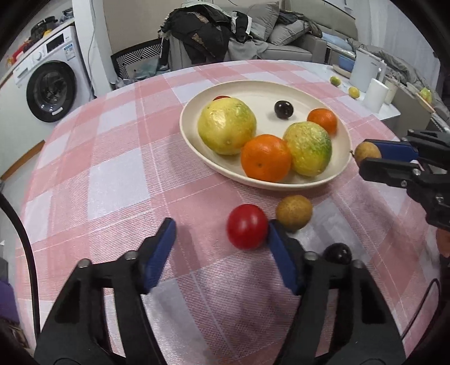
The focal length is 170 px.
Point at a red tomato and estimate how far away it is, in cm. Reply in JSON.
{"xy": [247, 226], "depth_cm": 11.6}
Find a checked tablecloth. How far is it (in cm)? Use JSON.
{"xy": [118, 174], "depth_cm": 19.1}
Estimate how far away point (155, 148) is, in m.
0.216
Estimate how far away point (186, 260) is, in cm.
13.3
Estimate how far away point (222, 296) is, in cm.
11.3
